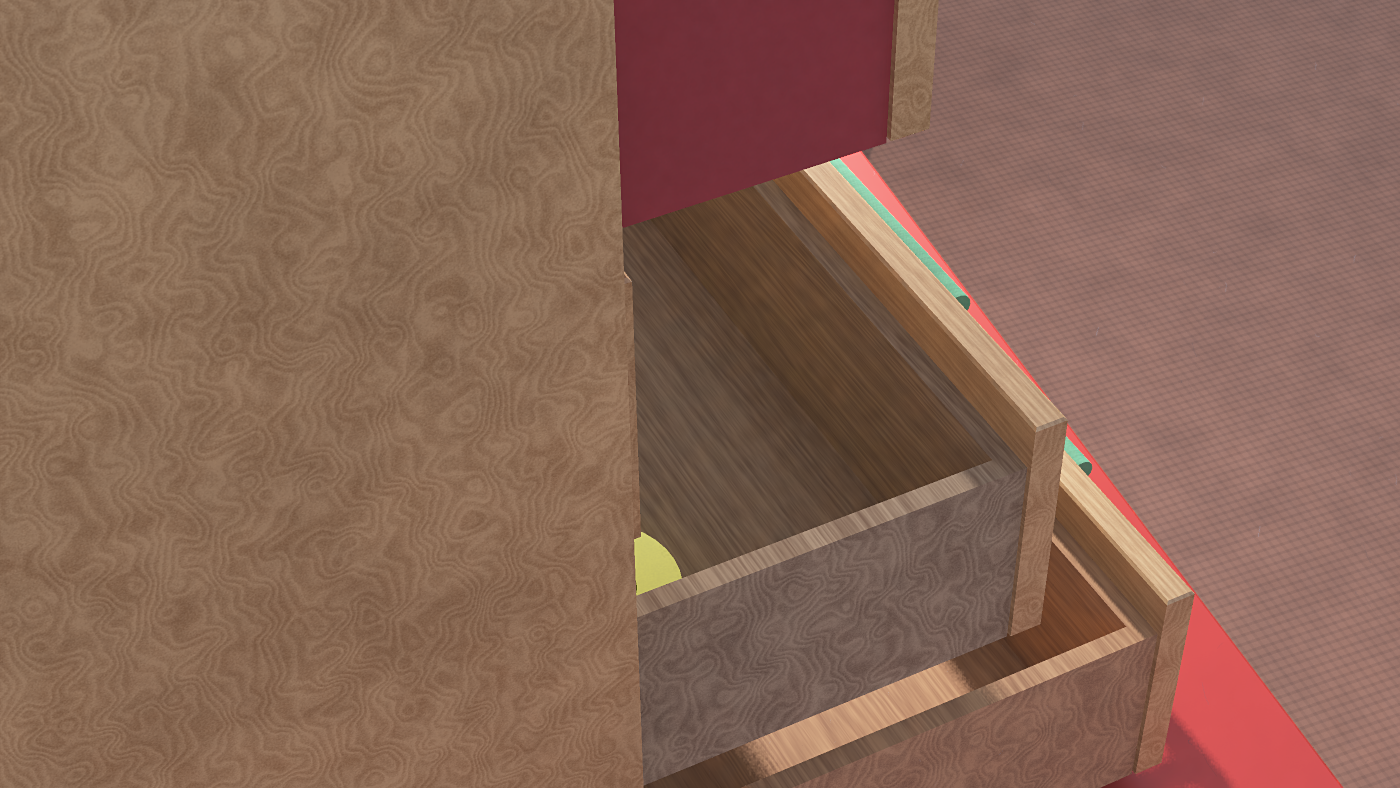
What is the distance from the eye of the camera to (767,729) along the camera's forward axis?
0.764m

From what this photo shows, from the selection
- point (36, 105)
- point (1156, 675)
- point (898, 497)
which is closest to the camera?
point (36, 105)

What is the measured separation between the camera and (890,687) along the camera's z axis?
3.031ft

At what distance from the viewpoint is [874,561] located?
2.411ft

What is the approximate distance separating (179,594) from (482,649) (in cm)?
9.6

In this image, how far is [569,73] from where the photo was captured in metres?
0.529

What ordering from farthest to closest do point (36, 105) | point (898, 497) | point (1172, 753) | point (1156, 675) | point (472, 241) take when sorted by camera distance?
point (1172, 753), point (1156, 675), point (898, 497), point (472, 241), point (36, 105)

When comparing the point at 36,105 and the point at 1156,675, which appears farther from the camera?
the point at 1156,675

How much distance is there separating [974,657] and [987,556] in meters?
0.181

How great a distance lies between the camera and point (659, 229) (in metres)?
0.954

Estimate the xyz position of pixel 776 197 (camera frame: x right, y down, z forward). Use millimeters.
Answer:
(28, -71, 845)

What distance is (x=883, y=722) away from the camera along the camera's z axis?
2.988 ft

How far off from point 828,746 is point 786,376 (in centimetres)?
14.5

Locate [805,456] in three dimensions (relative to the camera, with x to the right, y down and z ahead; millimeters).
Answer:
(38, 23, 857)

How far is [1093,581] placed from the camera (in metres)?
0.860

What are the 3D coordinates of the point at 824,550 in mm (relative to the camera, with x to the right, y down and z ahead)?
(38, 48, 719)

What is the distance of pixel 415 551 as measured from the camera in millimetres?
601

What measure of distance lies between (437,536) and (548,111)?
0.414 feet

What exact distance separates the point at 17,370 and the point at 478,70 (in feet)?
0.391

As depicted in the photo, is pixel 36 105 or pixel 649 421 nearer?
pixel 36 105

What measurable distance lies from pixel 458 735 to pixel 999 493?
0.196 meters

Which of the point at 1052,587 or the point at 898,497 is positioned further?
the point at 1052,587

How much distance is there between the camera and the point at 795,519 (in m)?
0.834
